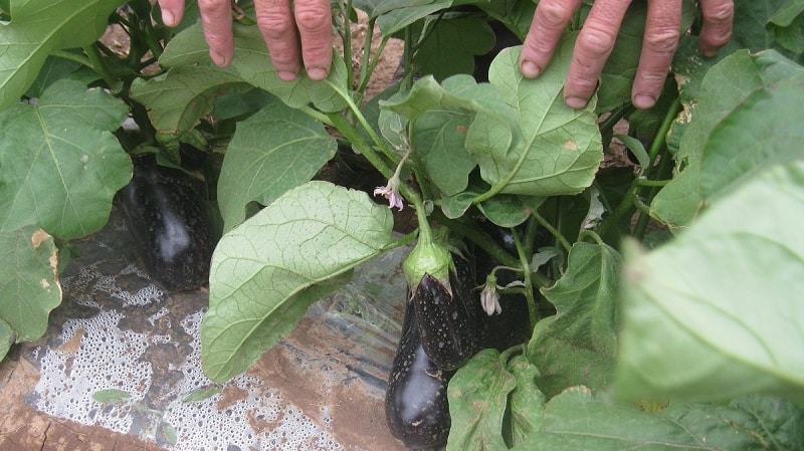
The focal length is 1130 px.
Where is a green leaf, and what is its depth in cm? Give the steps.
Pixel: (283, 269)
Edges: (201, 354), (364, 193)
Span in pixels = √((364 − 201)² + (354 − 193)²) = 229 px
Actual span ≈ 13.8 cm
Distance from the camera = focal length × actual span ÷ span in pixels = 1130 × 13.8 ÷ 229 = 68.1 cm
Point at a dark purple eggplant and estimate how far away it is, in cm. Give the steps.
Pixel: (168, 224)
Edges: (141, 155), (192, 288)
Span in pixels = √((192 − 141)² + (288 − 155)²) = 142 px
Actual span ≈ 10.8 cm
Distance from the camera = focal length × actual span ÷ span in pixels = 1130 × 10.8 ÷ 142 = 85.9 cm
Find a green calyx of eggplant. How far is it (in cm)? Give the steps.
Pixel: (428, 262)
Edges: (414, 291), (434, 240)
Span in pixels = √((434 − 414)² + (291 − 240)²) = 55 px
Actual span ≈ 3.3 cm
Distance from the camera = focal length × actual span ÷ span in pixels = 1130 × 3.3 ÷ 55 = 67.8 cm
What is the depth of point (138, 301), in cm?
87.2
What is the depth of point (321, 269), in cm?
68.8
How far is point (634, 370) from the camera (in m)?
0.39
